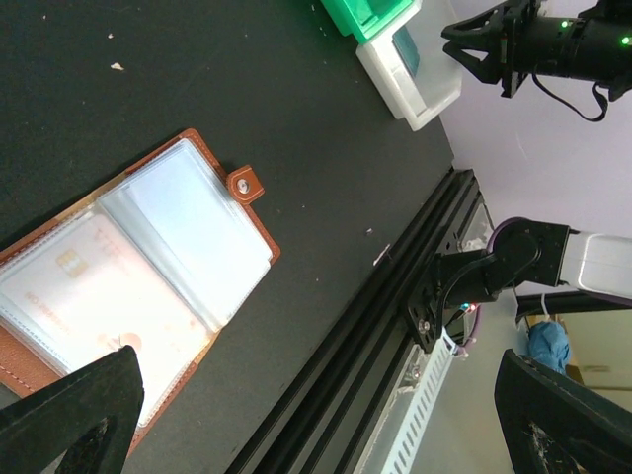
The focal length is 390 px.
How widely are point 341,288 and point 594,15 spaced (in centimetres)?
36.6

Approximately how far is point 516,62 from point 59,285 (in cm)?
46.6

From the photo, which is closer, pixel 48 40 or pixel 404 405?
pixel 48 40

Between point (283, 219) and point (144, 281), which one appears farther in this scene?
point (283, 219)

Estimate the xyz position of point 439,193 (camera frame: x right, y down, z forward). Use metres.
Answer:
(0.186, -0.072, 0.586)

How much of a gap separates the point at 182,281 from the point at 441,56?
0.48 metres

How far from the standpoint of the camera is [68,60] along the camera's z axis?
19.6 centimetres

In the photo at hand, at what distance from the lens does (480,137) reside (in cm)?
67.2

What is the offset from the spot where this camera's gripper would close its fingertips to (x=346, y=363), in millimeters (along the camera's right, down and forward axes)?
(24, 70, 230)

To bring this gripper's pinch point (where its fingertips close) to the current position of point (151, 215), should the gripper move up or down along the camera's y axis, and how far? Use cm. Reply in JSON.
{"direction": "up", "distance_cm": 4.6}

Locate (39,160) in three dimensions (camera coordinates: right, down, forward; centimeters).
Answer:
(-12.9, -3.7, 17.8)

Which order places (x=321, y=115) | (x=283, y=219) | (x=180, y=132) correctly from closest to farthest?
(x=180, y=132), (x=283, y=219), (x=321, y=115)

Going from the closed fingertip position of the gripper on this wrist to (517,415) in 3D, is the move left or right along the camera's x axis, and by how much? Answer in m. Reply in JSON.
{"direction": "right", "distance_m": 0.044}

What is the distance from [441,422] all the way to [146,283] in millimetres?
371

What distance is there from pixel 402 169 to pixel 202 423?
0.36 metres

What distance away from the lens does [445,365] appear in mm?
459

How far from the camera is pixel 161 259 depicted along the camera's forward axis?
0.671 ft

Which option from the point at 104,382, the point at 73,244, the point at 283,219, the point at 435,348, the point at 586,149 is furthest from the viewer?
the point at 586,149

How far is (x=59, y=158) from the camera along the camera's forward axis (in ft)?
0.60

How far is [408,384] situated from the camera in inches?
15.11

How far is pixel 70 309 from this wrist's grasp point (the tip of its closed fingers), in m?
0.13

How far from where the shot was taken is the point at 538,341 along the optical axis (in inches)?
29.64

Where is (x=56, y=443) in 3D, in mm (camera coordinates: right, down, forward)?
(-45, 35, 66)

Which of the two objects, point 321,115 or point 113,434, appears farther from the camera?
point 321,115

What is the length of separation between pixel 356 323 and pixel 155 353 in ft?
0.64

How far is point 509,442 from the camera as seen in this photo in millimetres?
89

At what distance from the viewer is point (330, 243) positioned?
33.6cm
